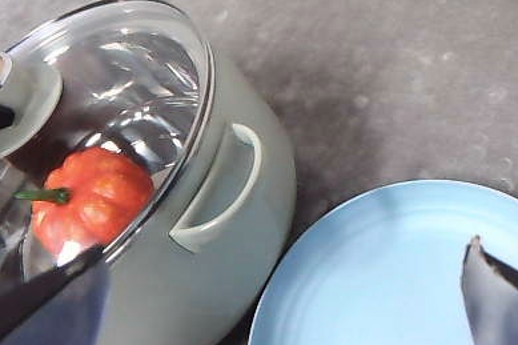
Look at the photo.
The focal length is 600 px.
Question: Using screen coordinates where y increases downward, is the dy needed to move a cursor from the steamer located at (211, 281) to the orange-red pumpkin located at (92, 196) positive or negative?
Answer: negative

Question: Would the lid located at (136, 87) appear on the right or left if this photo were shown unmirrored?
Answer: left

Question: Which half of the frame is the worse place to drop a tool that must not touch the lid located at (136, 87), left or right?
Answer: left

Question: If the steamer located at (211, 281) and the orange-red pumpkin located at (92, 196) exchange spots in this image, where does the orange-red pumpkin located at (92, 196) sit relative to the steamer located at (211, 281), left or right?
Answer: right

